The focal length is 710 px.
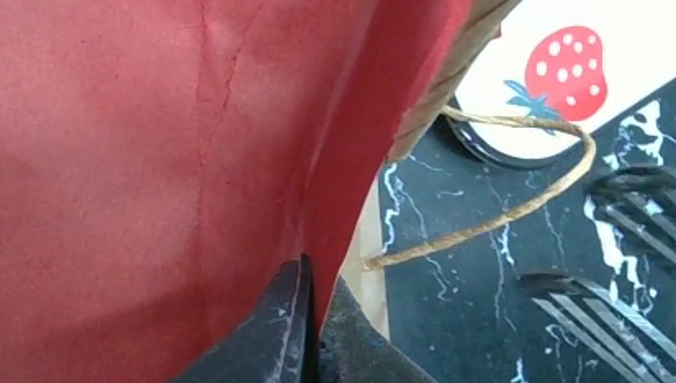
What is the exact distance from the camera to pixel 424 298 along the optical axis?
13.21 inches

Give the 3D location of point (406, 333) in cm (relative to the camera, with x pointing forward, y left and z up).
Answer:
(33.4, -3.2, -6.6)

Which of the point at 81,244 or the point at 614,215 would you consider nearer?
the point at 81,244

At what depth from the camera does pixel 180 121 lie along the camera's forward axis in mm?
190

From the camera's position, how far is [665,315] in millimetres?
391

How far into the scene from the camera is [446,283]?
1.111 ft

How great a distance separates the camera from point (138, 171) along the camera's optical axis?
0.19 metres

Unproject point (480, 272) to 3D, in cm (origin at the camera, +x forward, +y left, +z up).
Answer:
(34.6, -6.9, -3.9)

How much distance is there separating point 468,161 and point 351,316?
0.776ft

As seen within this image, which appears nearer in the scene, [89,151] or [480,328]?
[89,151]

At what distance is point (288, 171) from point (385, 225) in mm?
143

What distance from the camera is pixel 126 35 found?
188 mm

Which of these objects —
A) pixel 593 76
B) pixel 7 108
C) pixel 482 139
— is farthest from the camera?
pixel 593 76

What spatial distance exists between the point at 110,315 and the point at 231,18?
0.281 feet

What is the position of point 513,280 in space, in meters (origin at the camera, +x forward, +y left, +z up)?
(0.353, -0.087, -0.044)

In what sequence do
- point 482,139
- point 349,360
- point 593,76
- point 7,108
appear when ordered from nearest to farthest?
point 349,360
point 7,108
point 482,139
point 593,76

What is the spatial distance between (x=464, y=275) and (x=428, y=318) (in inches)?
1.06

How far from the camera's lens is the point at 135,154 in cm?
18.8

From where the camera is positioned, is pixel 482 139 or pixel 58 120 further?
pixel 482 139

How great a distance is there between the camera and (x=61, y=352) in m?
0.18

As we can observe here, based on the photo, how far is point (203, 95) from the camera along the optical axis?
191 millimetres

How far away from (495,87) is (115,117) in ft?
0.66

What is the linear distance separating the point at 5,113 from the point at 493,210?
232mm
